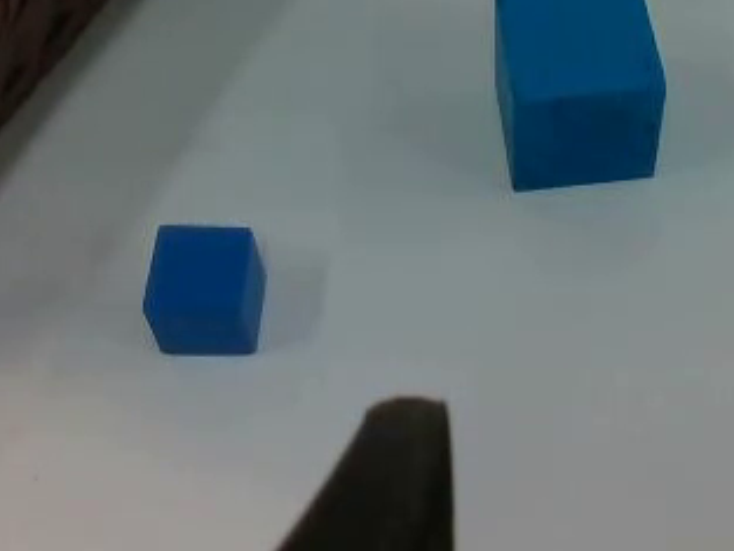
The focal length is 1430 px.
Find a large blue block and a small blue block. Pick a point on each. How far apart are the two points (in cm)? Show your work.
Large blue block: pixel (580, 83), depth: about 44.9 cm
Small blue block: pixel (205, 289), depth: about 42.4 cm
Gap in the image plane: about 12.8 cm
Depth gap = 44.9 - 42.4 = 2.5 cm
Distance = sqrt(gap in the image plane^2 + depth gap^2) = sqrt(12.8^2 + 2.5^2) = 13.0 cm
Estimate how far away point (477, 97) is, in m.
0.513
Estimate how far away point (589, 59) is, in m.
0.455
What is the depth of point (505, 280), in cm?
46.1
